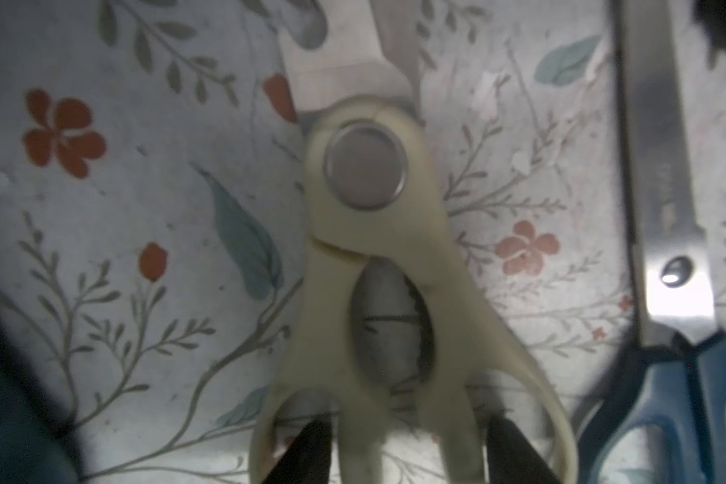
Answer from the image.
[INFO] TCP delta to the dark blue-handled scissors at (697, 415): right by 7.9 centimetres, up by 1.4 centimetres, back by 0.4 centimetres
